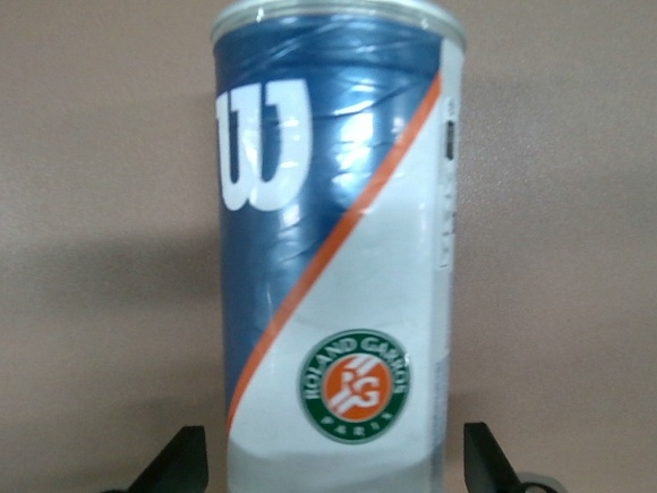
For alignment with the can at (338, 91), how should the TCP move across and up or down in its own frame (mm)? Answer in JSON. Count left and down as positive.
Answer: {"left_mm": -4, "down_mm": -108}
